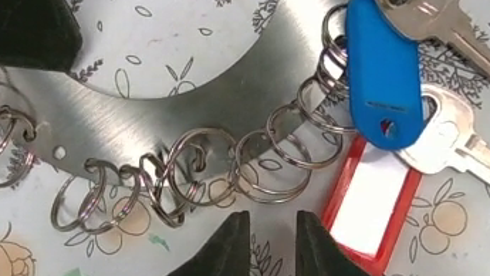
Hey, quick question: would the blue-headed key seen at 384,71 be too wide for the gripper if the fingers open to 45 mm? No.
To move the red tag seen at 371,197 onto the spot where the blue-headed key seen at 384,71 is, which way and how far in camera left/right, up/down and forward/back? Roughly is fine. 1 mm to the right, 34 mm up, 12 mm back.
